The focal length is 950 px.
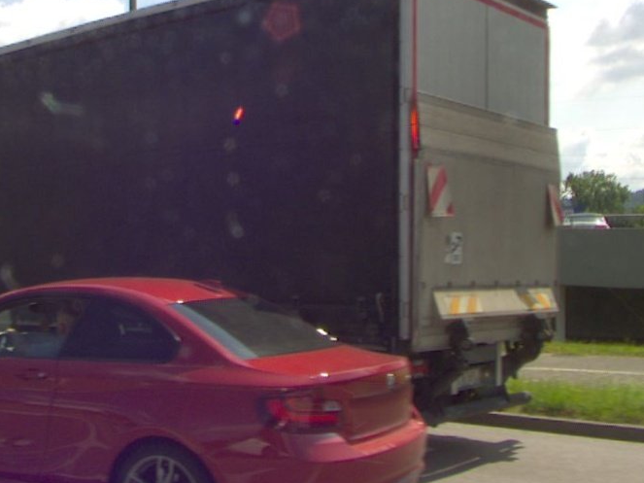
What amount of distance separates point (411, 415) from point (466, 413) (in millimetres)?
2635

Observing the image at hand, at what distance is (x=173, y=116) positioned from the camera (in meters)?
8.42

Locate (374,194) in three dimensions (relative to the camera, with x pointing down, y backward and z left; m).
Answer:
(-0.33, -7.25, -0.37)

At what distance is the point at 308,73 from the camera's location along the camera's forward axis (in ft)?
24.9

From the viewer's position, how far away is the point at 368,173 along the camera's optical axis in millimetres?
7253

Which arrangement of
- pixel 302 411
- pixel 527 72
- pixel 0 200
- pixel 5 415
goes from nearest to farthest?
1. pixel 302 411
2. pixel 5 415
3. pixel 527 72
4. pixel 0 200

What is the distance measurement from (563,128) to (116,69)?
4080 millimetres

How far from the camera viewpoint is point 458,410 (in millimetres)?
7704

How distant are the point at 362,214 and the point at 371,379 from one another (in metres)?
2.60

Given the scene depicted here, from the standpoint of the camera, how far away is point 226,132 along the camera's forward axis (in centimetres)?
809

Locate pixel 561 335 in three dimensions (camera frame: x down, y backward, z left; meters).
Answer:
(0.76, -8.46, -1.97)

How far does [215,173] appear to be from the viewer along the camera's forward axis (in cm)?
812

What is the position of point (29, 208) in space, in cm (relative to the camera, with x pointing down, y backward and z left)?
(-33, -959, 303)

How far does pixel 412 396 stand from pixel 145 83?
4.43 meters

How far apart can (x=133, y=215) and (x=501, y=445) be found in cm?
380

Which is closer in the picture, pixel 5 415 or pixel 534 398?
pixel 5 415

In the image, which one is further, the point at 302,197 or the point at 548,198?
the point at 548,198

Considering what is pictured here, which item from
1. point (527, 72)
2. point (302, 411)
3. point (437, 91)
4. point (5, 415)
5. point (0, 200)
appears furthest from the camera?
point (0, 200)

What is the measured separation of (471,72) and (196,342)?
11.9 ft

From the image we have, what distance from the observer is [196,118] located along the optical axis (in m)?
8.23

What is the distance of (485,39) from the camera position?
7.75 meters

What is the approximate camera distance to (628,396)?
9596 millimetres

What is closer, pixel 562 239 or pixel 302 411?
pixel 302 411
